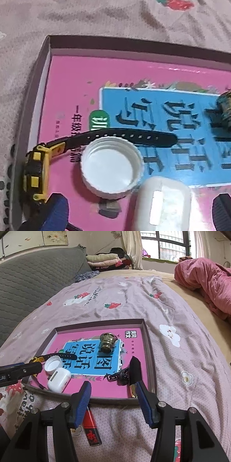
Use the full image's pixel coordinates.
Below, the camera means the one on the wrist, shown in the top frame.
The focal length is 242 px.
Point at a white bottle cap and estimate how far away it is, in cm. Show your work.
Position in the image: (111, 168)
Edge pixels: (81, 173), (143, 162)
Size in pixels = √((143 - 81)² + (173 - 162)²) = 63 px
Actual size ≈ 5.1 cm
Distance from the camera = focal length × actual size / size in pixels = 242 × 5.1 / 63 = 19.6 cm
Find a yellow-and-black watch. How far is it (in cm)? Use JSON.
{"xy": [37, 172], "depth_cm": 14.4}
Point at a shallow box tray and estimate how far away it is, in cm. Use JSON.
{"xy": [37, 85], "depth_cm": 21.3}
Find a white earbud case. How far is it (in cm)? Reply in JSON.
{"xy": [161, 219], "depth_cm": 16.7}
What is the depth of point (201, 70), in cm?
30.2
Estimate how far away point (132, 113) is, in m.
0.239
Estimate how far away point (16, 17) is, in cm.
27.5
